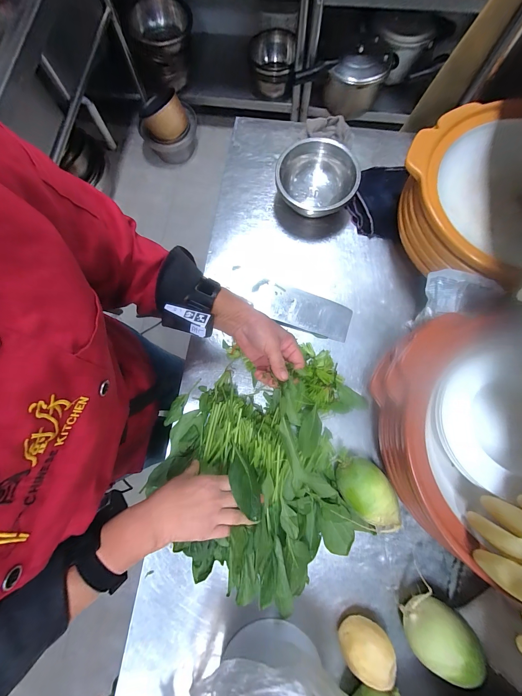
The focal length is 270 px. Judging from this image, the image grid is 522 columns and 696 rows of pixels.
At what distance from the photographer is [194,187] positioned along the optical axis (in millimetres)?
1722

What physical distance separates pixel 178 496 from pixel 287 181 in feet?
2.05

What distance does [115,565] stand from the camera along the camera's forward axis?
304 millimetres

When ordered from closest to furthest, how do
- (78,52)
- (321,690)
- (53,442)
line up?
(53,442) < (321,690) < (78,52)

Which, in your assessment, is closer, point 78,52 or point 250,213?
point 250,213

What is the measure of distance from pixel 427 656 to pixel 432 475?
0.26m

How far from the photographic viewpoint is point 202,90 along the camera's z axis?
149.2 cm

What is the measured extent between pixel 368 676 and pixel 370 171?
3.060 ft

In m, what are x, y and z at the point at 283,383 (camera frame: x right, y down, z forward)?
(0.032, 0.050, 0.388)

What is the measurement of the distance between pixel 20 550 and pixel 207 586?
0.40 metres

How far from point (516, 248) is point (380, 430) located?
422 mm

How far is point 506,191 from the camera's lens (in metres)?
0.51

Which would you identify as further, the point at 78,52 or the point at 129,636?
the point at 78,52

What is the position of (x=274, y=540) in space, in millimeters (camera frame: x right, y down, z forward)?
(21, 289, 408)

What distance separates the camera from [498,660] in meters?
0.39

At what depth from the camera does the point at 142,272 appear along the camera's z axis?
35.3cm

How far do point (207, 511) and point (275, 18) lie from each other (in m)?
2.17

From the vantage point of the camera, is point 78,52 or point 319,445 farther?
point 78,52

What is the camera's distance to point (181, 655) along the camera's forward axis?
1.526 feet

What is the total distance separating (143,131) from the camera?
1.54m

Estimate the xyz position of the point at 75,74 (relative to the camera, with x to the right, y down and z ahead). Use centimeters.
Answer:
(-86.5, -127.8, 126.7)

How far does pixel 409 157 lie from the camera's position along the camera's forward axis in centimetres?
47.8

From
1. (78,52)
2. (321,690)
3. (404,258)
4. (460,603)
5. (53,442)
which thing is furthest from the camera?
(78,52)
